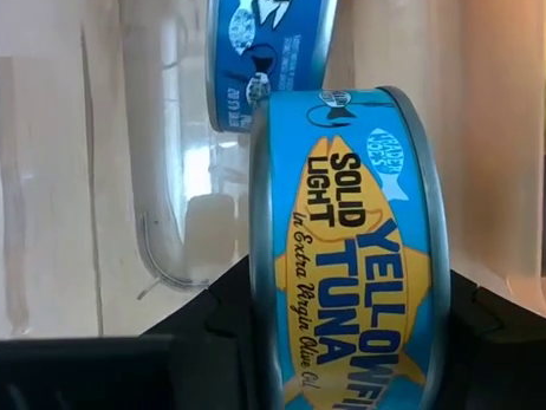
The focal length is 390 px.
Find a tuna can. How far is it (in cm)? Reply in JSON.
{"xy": [352, 272], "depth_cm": 6.8}
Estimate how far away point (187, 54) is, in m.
0.185
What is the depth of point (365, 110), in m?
0.081
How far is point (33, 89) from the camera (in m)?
0.183
